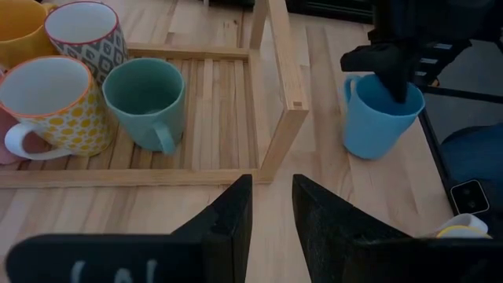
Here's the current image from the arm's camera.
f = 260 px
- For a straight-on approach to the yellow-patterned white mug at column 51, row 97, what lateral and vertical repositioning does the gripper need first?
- Left by 23.1 centimeters, then up by 1.0 centimeters
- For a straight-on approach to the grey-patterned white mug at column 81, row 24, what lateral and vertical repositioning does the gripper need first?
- Left by 22.8 centimeters, then up by 8.9 centimeters
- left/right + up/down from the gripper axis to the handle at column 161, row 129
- Left by 11.2 centimeters, then down by 2.5 centimeters
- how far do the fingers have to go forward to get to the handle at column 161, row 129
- 17.2 centimeters
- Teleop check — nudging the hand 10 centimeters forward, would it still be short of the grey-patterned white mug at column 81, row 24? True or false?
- True
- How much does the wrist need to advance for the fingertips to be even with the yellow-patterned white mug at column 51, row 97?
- 17.8 centimeters
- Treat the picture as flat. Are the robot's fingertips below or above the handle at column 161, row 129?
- Below
